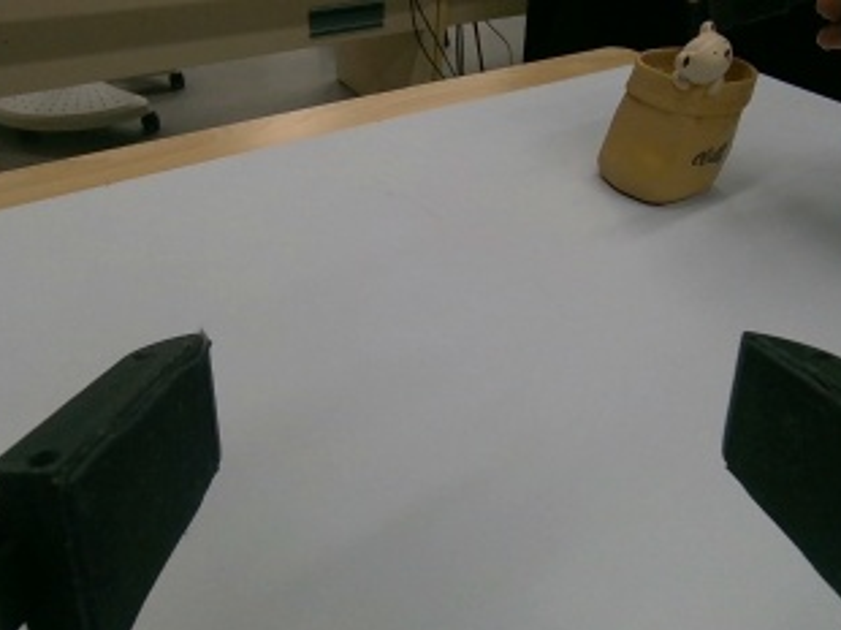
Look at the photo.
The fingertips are 0.11 m off the table.
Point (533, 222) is 0.00 m above the table.
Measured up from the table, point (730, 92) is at 0.07 m.
